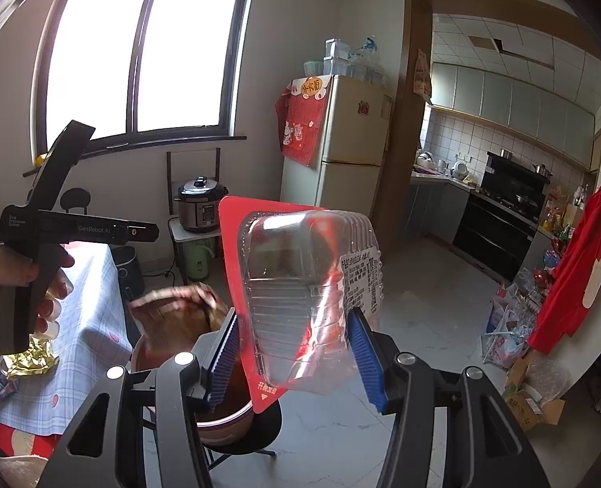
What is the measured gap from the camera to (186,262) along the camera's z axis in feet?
4.827

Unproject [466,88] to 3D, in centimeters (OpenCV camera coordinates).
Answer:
(203.3, -190.0, 199.4)

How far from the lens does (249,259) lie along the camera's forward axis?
0.367 feet

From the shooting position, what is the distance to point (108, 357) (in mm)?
307

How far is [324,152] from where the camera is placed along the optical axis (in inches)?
50.25

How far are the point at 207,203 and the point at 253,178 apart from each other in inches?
23.41

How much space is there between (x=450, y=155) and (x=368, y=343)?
11.732ft

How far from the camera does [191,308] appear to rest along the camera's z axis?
297 millimetres

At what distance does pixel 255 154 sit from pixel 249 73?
1.976ft

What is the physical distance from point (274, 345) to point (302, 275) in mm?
39

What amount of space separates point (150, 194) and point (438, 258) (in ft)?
8.912

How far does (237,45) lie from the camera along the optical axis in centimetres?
125.0

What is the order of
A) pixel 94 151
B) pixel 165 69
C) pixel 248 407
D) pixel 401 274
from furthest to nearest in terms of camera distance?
pixel 401 274, pixel 165 69, pixel 94 151, pixel 248 407

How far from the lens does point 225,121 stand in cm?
155.3

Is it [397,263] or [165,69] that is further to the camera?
[397,263]

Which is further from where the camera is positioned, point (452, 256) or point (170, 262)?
point (452, 256)

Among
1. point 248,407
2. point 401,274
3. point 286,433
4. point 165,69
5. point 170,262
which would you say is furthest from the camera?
point 401,274

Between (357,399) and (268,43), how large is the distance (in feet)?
7.233

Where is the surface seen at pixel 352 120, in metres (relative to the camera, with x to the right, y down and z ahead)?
(0.291, -0.688, 1.223)

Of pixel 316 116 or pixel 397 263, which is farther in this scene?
pixel 397 263

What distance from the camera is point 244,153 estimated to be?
5.273 feet

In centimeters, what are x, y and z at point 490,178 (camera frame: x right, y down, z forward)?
(234.2, -81.3, 225.9)

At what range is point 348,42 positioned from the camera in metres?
1.043
